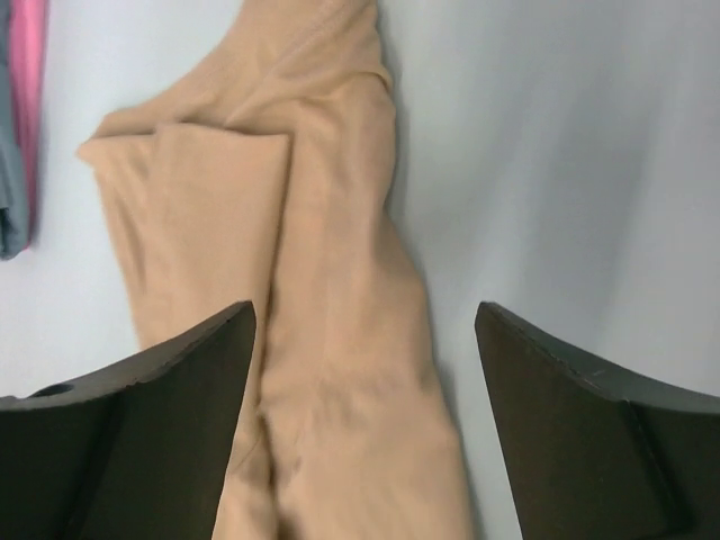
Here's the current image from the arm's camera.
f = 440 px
**Give me the depth of the spot at (557, 171). (in cm) Just the number.**
20.4

**I need the actual distance from the spot at (75, 79) to the spot at (110, 196), not the on-screen one. (in cm) Just the number.**
12.4

**Depth comparison between the spot at (255, 190) and the spot at (75, 79): which is farther?**
spot at (75, 79)

**The spot at (316, 232) vs the spot at (110, 196): is the first one nearer the camera? (Y/N)**
Y

**Guess how far the spot at (344, 437) is from the lens. (in cm) Just the number.**
25.0

**is the camera less than 8 cm away from the spot at (600, 273)
(Y/N)**
N

**Please compute the straight-line distance between the spot at (344, 437) and the spot at (600, 273). (in cm) Just the number.**
17.1

